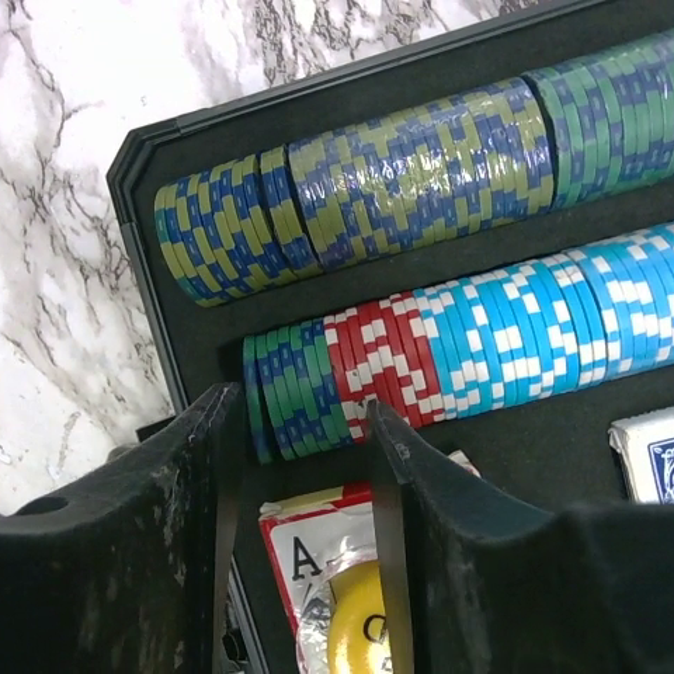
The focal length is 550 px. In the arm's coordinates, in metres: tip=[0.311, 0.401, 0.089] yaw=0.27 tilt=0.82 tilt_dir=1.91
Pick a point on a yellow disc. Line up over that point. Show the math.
Yellow disc: pixel (357, 635)
Going straight down, the gripper lands at: (303, 409)
Gap right in the picture ≈ 0.014 m
Gap up in the picture ≈ -0.061 m
Picture right, in the arm's axes = (cos(yaw), sin(yaw)) = (cos(0.27), sin(0.27)) = (0.964, 0.267)
Picture up, in the arm's axes = (-sin(yaw), cos(yaw)) = (-0.267, 0.964)
Move = gap right × picture right + gap up × picture up = 0.014 × (0.964, 0.267) + (-0.061) × (-0.267, 0.964) = (0.030, -0.055) m
Goal = tip + move = (0.311, 0.401) + (0.030, -0.055) = (0.341, 0.346) m
Distance to move = √(0.030² + (-0.055)²) = 0.063 m
Already lined up (within 0.02 m)? 0.063 ≥ 0.02, so no
